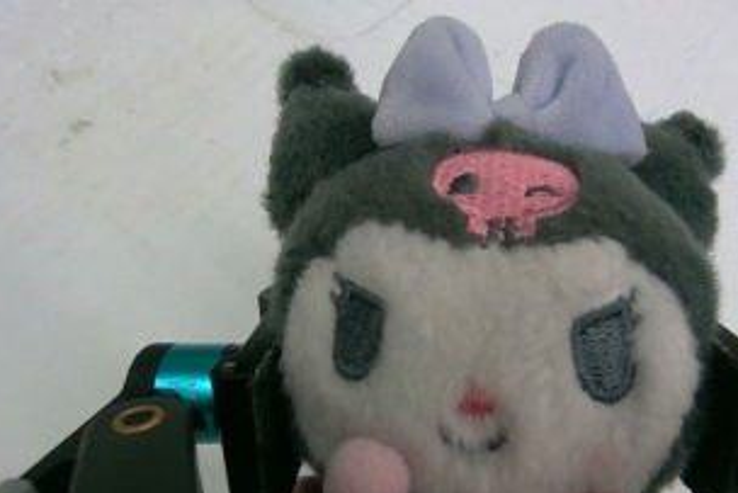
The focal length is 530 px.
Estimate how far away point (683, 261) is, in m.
0.064
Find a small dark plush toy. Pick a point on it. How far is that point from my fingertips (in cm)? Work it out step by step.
Where the fingertips would meet: at (458, 321), depth: about 11.2 cm
Small dark plush toy: at (494, 307), depth: about 6.0 cm
Ahead = object depth - fingertip depth = 6.0 - 11.2 = -5.2 cm
Right of the fingertips: about 0.0 cm
Down from the fingertips: about -0.5 cm
Straight-line distance = sqrt(ahead^2 + right^2 + down^2) = sqrt((-5.2)^2 + 0.0^2 + (-0.5)^2) = 5.2 cm
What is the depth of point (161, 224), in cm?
20.3
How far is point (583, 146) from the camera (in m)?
0.070
